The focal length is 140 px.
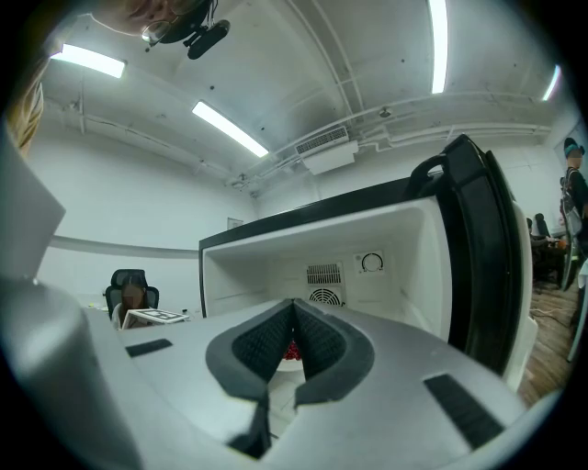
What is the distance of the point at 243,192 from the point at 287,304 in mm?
3686

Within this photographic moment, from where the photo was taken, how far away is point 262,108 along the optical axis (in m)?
1.71

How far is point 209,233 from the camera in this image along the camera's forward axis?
2.42 metres

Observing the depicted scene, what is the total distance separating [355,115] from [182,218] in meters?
3.12

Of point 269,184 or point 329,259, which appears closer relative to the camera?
point 329,259

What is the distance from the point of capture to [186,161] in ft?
6.69

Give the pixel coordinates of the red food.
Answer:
(291, 351)

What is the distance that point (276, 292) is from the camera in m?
0.39

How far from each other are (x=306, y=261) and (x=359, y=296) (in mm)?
157

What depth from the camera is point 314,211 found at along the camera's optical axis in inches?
5.57

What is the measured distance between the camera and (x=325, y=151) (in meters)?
2.09

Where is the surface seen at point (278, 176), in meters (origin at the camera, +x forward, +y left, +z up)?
(3.221, 0.368, 1.373)

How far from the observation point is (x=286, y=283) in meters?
0.38

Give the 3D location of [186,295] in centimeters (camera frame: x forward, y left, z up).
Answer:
(183.8, 176.4, -102.8)

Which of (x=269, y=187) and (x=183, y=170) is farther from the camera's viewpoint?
(x=269, y=187)

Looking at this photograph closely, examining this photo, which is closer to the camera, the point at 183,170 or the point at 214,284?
the point at 214,284

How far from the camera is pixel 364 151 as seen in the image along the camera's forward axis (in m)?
2.30

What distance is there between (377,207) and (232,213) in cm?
326.2
